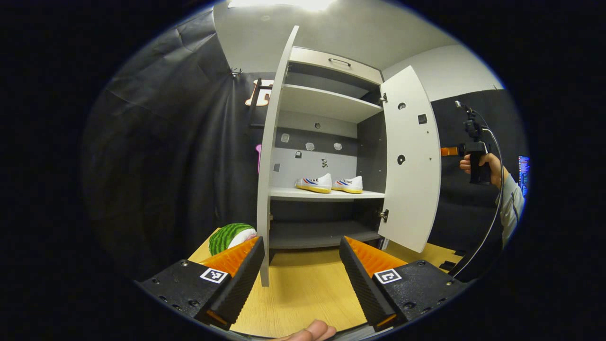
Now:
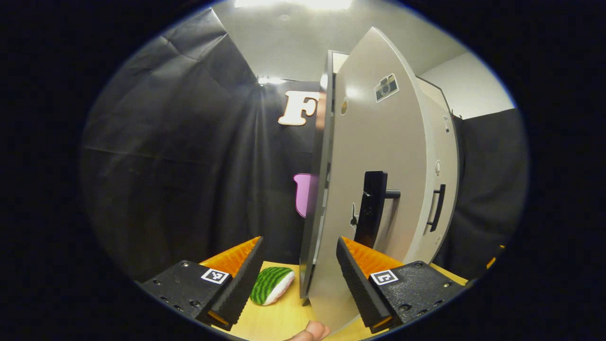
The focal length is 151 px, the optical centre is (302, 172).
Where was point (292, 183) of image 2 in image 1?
[254, 154]
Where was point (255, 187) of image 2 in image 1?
[222, 158]
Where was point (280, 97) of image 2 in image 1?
[249, 84]
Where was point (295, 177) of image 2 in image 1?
[257, 147]
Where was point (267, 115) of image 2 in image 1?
[236, 98]
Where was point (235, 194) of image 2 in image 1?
[205, 163]
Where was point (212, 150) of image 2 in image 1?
[190, 120]
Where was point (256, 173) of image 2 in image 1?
[224, 146]
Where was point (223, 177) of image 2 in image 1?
[196, 145]
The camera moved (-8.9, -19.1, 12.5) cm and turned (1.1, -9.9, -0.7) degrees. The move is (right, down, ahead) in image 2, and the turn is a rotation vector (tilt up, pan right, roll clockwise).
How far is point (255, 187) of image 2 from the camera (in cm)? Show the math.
In image 1: (222, 158)
Lens distortion: too large to triangulate
Depth ≈ 85.9 cm
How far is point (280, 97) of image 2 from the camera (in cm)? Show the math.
In image 1: (249, 84)
Lens distortion: too large to triangulate
Depth ≈ 88.6 cm
